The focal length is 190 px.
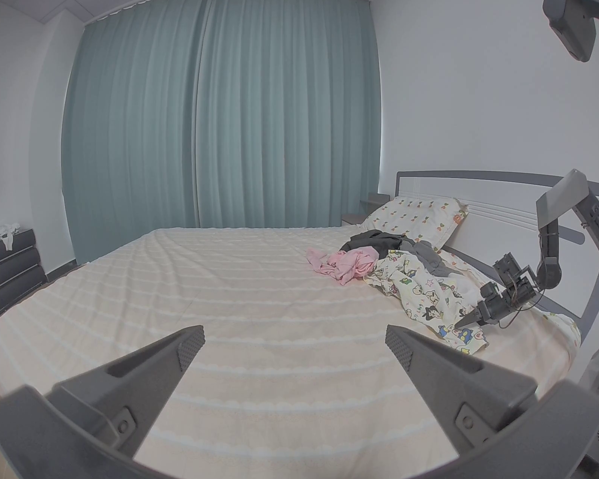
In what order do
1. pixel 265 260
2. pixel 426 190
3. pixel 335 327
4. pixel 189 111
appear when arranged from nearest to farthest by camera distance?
pixel 335 327
pixel 265 260
pixel 426 190
pixel 189 111

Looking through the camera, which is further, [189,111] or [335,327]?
[189,111]

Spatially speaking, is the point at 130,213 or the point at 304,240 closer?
the point at 304,240

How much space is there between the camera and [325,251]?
3.179 feet

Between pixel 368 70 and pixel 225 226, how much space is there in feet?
6.666

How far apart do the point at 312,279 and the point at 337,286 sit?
0.338 ft

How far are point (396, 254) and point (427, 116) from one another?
106.7 cm

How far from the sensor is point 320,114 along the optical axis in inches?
59.30

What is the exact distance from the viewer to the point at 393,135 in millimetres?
1466

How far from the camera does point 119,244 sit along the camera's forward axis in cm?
148.3

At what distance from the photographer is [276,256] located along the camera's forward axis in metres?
0.912

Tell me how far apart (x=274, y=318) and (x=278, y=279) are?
0.735 ft

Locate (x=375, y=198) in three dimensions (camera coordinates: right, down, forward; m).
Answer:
(0.719, -0.382, 1.739)

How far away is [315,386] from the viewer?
30.5 cm

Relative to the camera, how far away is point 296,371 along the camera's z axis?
33.6cm

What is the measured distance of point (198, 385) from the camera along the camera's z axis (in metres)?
0.279

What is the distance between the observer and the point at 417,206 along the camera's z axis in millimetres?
1089

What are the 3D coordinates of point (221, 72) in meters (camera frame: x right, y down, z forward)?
(-0.654, -1.403, 1.235)

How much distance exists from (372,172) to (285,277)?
1532 millimetres

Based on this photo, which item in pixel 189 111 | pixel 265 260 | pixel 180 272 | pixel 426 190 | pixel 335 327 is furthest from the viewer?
pixel 189 111

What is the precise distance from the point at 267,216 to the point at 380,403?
155.6 centimetres

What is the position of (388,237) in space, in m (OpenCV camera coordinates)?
(0.386, -0.006, 0.805)

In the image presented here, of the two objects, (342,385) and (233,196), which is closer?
(342,385)
